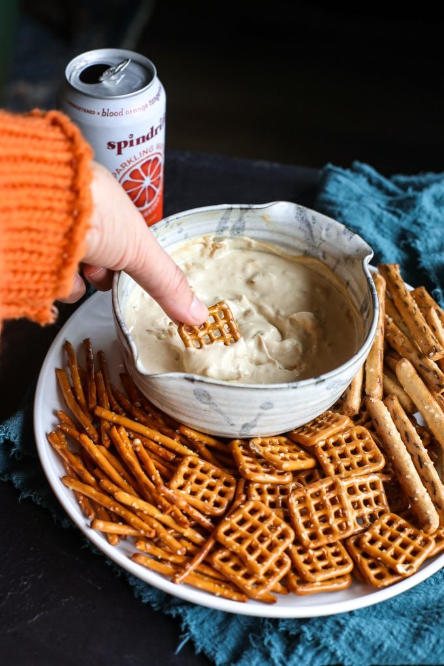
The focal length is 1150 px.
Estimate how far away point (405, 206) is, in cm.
88.3
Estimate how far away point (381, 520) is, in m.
0.646
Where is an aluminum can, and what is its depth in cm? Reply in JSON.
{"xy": [121, 119], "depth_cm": 72.4}
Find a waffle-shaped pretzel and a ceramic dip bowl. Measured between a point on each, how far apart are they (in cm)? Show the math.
Waffle-shaped pretzel: pixel (254, 535), depth: about 62.5 cm
Ceramic dip bowl: pixel (256, 399), depth: about 62.2 cm
Offset across the image: about 7.4 cm
Depth offset = 62.5 - 62.2 = 0.3 cm
Distance = sqrt(offset across the image^2 + depth offset^2) = sqrt(7.4^2 + 0.3^2) = 7.4 cm
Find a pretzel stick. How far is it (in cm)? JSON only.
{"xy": [404, 465], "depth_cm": 66.2}
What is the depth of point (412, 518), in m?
0.658
